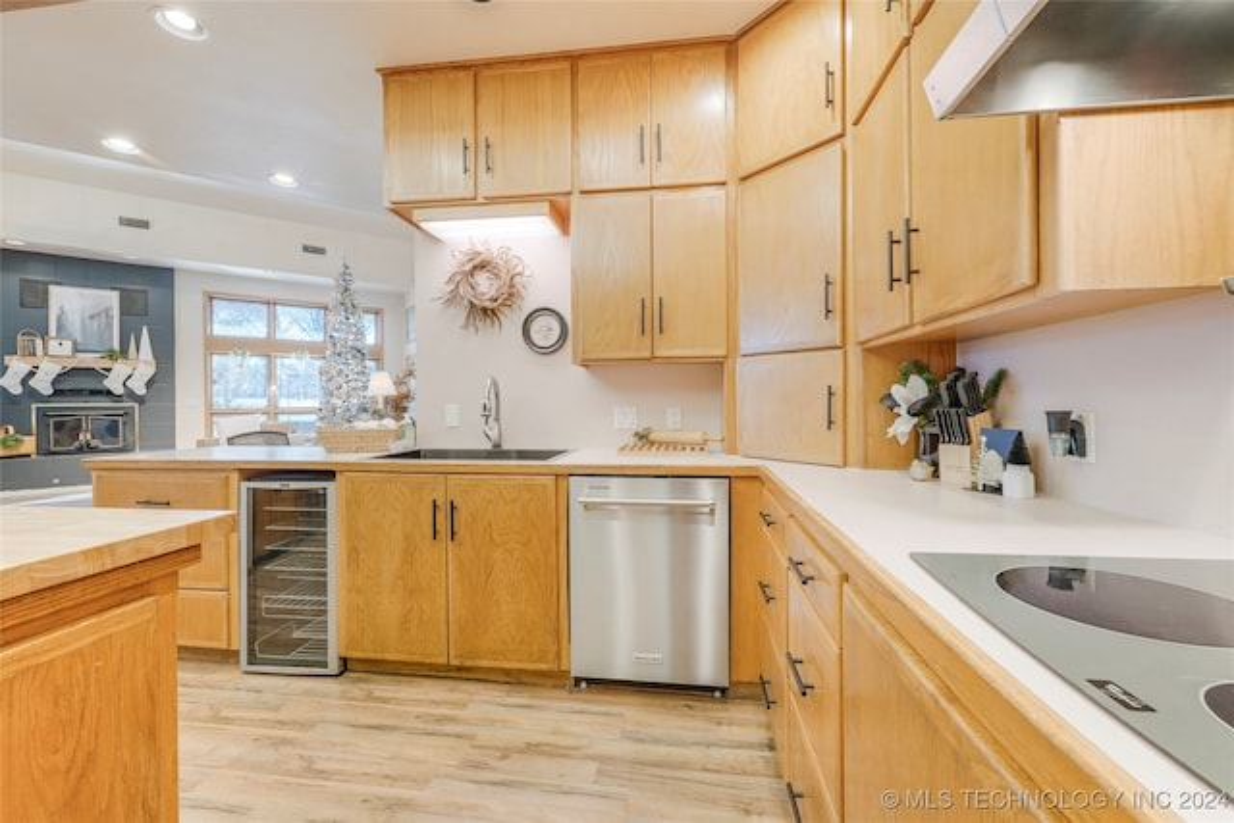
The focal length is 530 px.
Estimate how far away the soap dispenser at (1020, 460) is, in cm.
138.0
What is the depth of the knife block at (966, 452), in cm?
158.9
